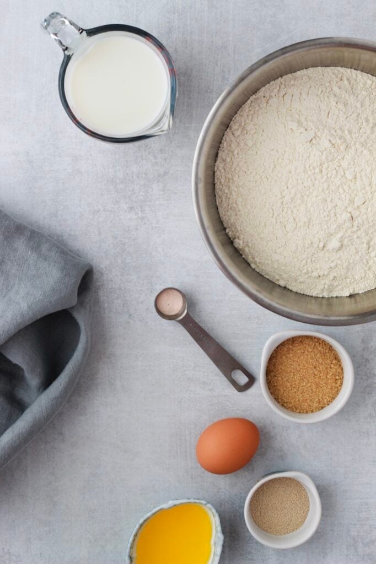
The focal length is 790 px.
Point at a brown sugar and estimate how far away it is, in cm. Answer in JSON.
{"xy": [304, 374], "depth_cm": 67.3}
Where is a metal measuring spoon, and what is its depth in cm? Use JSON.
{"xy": [209, 346], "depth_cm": 68.4}
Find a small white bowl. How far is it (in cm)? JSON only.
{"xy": [328, 407], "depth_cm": 67.2}
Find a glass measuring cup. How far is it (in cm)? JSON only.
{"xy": [85, 42], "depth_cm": 64.1}
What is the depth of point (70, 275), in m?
0.67
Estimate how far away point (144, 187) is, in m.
0.69
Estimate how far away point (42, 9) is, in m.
0.69
